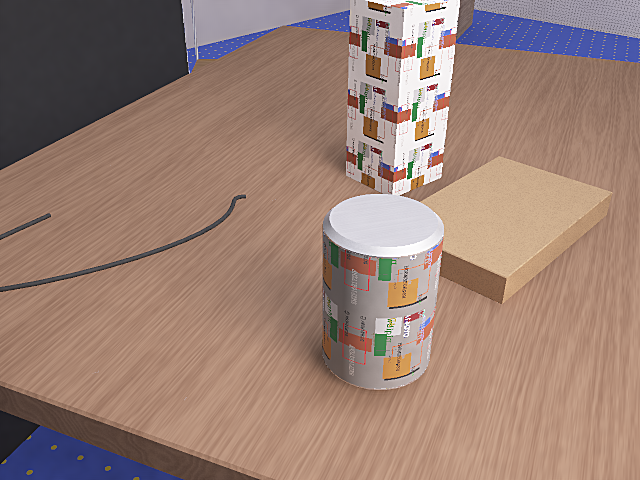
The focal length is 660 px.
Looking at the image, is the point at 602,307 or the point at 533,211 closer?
the point at 602,307

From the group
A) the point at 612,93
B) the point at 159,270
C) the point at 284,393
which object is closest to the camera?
the point at 284,393

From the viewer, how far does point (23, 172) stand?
0.713m

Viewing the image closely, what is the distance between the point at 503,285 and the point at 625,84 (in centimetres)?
62.0

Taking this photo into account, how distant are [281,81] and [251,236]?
44.8cm

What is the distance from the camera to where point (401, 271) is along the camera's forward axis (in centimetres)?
38.0

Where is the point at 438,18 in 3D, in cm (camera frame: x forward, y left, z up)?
(59.9, -10.7, 20.1)

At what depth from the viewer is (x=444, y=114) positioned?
2.171ft

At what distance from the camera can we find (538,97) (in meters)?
0.922

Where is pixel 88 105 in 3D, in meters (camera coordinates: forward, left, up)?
(1.163, 0.407, 0.236)

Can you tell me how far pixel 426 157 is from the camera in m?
0.671

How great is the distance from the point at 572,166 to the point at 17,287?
56.9 cm

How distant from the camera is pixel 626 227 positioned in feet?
2.013

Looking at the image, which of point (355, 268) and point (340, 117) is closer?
point (355, 268)

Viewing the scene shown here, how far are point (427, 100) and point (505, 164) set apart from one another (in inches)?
4.27

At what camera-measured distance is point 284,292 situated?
20.67 inches

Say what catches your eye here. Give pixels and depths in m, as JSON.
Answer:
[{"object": "can", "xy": [379, 289], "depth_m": 0.386}, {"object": "box", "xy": [511, 224], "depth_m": 0.567}]

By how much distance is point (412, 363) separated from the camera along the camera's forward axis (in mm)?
423
